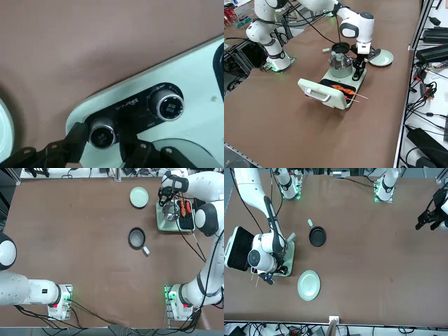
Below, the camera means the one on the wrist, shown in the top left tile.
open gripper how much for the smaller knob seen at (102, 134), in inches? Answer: 1.1 in
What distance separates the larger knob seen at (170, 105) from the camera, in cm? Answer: 14.2 cm
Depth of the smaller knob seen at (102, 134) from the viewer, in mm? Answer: 144 mm
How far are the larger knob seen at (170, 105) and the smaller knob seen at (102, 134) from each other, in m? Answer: 0.078 m
